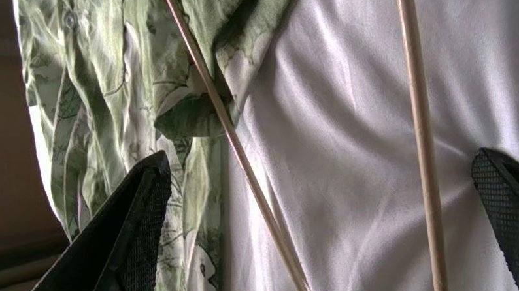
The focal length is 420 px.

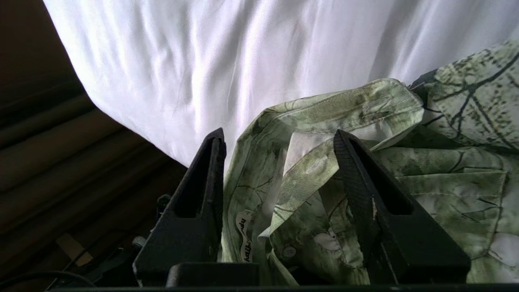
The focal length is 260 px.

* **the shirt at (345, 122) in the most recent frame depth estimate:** 6 inches.
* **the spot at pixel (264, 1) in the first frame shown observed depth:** 6 inches.
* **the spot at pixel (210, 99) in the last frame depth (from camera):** 12 inches.
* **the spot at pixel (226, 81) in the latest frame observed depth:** 11 inches.
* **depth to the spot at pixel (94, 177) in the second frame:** 48 inches.
